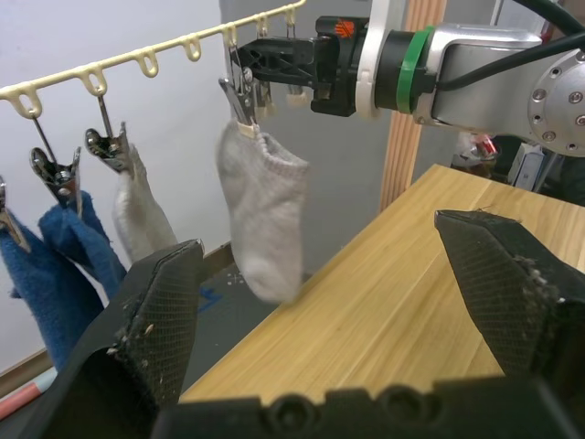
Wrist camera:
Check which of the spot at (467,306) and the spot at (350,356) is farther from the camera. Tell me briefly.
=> Farther: the spot at (350,356)
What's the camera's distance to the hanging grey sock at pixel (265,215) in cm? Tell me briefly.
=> Somewhere near 30.6 centimeters.
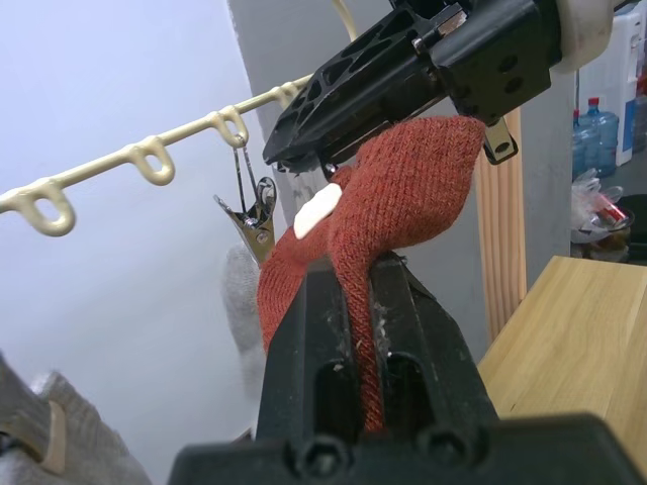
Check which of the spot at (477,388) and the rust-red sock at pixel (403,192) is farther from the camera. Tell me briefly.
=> Farther: the rust-red sock at pixel (403,192)
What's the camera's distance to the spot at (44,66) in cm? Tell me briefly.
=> Somewhere near 66.8 centimeters.
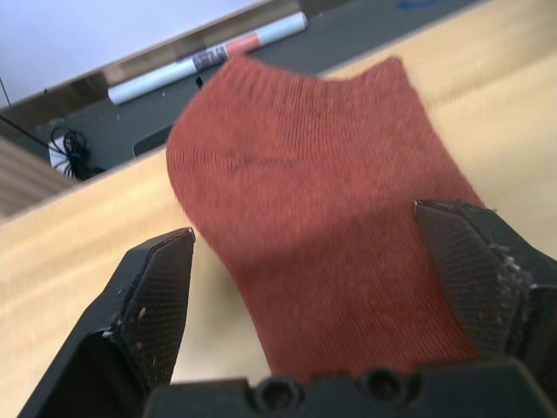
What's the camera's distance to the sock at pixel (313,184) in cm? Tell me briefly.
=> Somewhere near 11.5 centimeters.
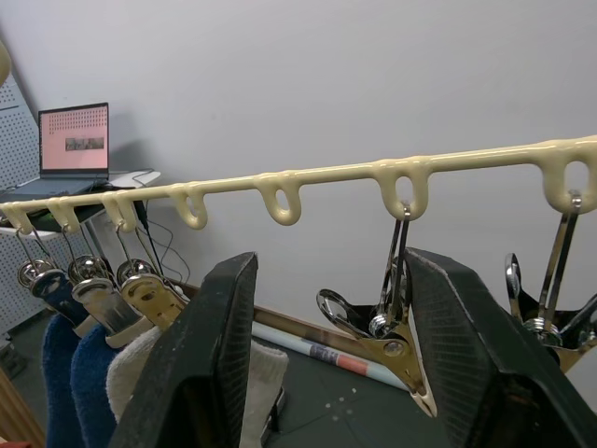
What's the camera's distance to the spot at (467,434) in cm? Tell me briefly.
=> Somewhere near 6.8 centimeters.
